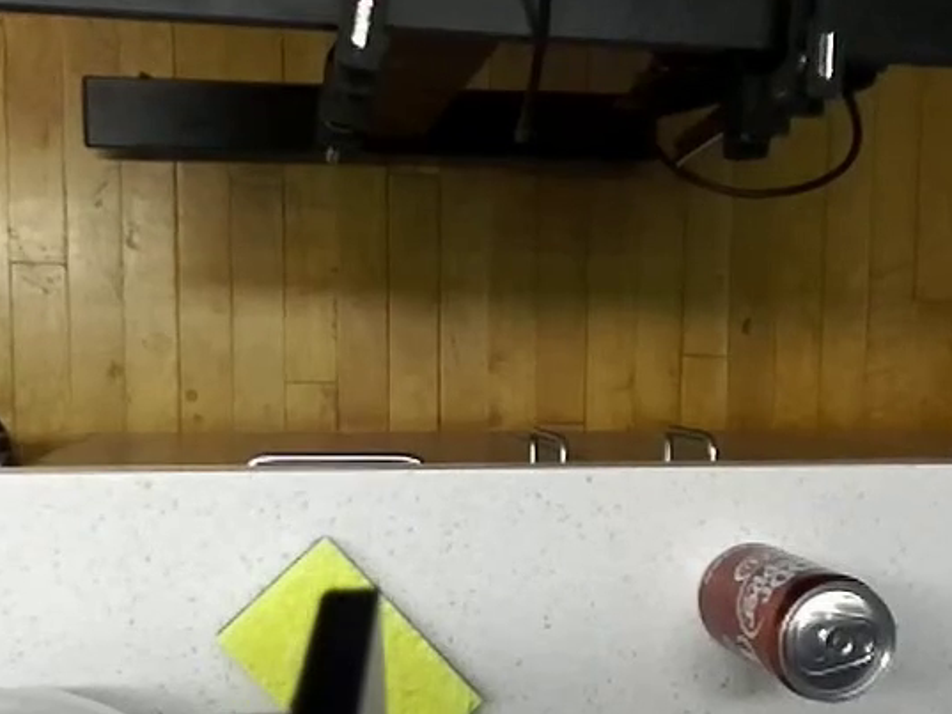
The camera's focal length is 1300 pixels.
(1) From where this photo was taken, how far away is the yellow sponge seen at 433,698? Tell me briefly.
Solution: The yellow sponge seen at 433,698 sits about 24.6 inches away.
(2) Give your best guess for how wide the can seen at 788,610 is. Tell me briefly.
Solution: Probably around 2.1 inches.
